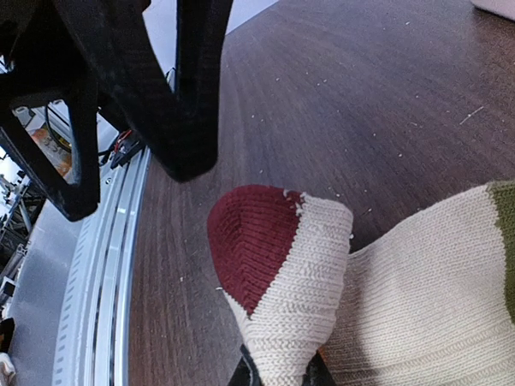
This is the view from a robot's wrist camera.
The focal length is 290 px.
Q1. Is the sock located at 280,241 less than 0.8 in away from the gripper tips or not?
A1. No

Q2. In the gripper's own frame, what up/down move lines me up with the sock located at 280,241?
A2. Up 1.7 in

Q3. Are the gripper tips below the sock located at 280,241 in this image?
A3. Yes

